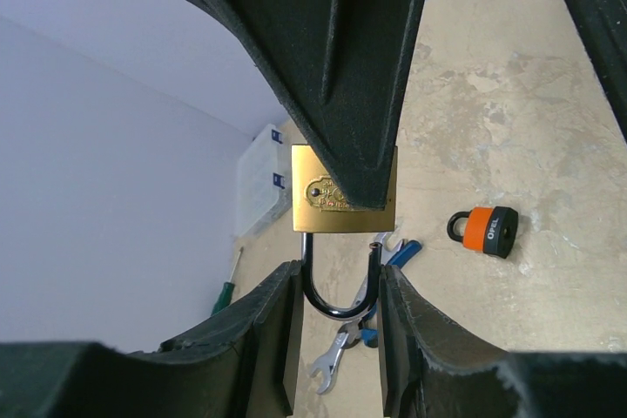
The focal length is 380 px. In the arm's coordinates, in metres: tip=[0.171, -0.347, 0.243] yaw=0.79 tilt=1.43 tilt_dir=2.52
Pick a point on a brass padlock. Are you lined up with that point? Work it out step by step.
Brass padlock: pixel (322, 196)
Spot straight below the gripper: (574, 345)
Error right in the picture ≈ 0.021 m, after correcting for the viewing angle (in raw pixels, the point is left of the landing spot)
Error up in the picture ≈ 0.014 m
Picture right, in the arm's axes = (cos(yaw), sin(yaw)) = (cos(0.79), sin(0.79)) = (0.704, 0.710)
Picture up, in the arm's axes = (-sin(yaw), cos(yaw)) = (-0.710, 0.704)
Move = error right · picture right + error up · picture up = 0.021 · (0.704, 0.710) + 0.014 · (-0.710, 0.704) = (0.005, 0.025) m
Target = tip + move = (0.171, -0.347) + (0.005, 0.025) = (0.176, -0.322) m
Length of the move = √(0.005² + 0.025²) = 0.025 m
Lined up (within 0.02 m)? 0.025 ≥ 0.02, so no
